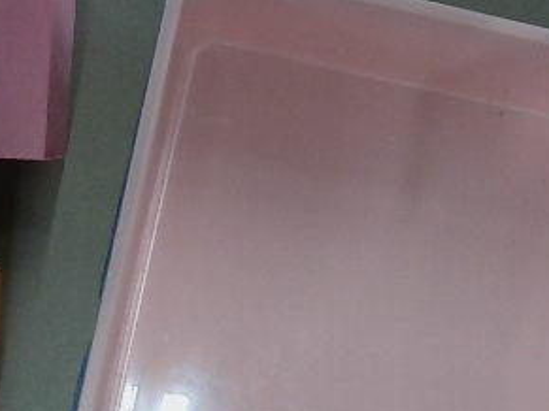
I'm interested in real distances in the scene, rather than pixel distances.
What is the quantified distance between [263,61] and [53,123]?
0.280ft

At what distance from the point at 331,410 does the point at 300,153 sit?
0.332 feet

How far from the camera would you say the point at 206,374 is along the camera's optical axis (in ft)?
1.104

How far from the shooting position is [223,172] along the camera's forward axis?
33.1cm

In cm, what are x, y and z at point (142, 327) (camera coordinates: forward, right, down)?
(33.2, -5.1, 4.7)

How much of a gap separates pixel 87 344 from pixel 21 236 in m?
0.048

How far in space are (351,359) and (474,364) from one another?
1.93 inches

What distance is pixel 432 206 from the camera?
34.2cm

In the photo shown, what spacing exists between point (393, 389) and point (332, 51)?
0.134 metres

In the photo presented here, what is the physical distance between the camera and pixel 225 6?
0.877ft

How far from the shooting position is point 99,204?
1.073 feet

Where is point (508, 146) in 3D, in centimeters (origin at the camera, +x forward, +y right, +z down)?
(34.4, 9.0, -2.3)

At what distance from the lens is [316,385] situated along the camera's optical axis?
343mm

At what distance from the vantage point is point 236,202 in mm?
332

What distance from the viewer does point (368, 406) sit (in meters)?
0.346

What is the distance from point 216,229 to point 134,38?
7.8 cm

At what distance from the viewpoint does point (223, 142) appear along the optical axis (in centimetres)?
33.0

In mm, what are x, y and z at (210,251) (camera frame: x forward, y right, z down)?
(333, -25, 18)

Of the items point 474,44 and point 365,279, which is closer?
point 474,44

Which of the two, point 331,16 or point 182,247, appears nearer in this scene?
point 331,16
